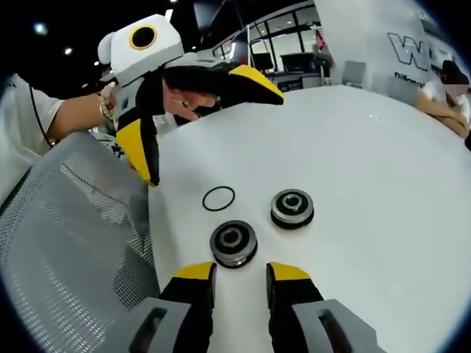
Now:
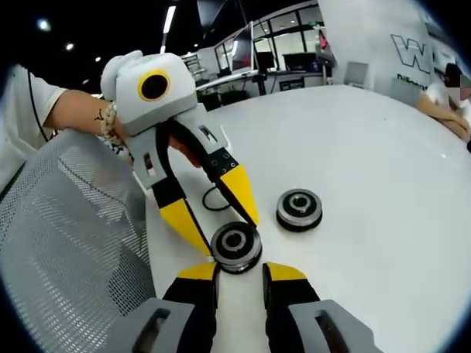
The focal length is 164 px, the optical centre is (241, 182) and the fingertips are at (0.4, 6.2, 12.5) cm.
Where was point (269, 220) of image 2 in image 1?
[264, 218]
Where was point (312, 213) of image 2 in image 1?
[304, 211]
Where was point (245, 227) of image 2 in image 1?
[242, 225]
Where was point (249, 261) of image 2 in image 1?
[245, 255]
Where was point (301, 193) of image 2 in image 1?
[294, 193]
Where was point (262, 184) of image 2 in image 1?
[257, 185]
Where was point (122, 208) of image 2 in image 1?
[124, 210]
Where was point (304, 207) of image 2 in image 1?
[296, 205]
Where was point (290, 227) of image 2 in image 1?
[283, 224]
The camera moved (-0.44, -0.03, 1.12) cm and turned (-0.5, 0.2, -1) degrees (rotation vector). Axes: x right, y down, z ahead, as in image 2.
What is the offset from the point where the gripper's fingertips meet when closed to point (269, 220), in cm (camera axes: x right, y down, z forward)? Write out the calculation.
In image 1: (264, 218)
Lens distortion: small
With the camera's turn undone = (264, 218) rotated by (0.5, -0.2, 1) degrees = (263, 217)
Parallax in x = 263 - 269 = -6 px, too small to triangulate
Depth by eye ≈ 15.6 cm
Right of the camera ≈ 2.8 cm
Down from the camera ≈ 3.7 cm
Offset = (right, down, depth) - fingertips = (2.8, 3.7, 15.6) - (0.4, 6.2, 12.5) = (2.4, -2.5, 3.1) cm
Would the fingertips close on that exact spot? no
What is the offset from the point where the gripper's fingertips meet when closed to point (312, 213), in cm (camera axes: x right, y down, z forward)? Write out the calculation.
In image 1: (304, 211)
Lens distortion: small
With the camera's turn undone = (304, 211) rotated by (0.5, -0.2, 1) degrees = (303, 211)
Parallax in x = 303 - 312 = -9 px, too small to triangulate
Depth by eye ≈ 13.1 cm
Right of the camera ≈ 6.1 cm
Down from the camera ≈ 2.7 cm
Offset = (right, down, depth) - fingertips = (6.1, 2.7, 13.1) - (0.4, 6.2, 12.5) = (5.7, -3.5, 0.6) cm
Would the fingertips close on that exact spot? no
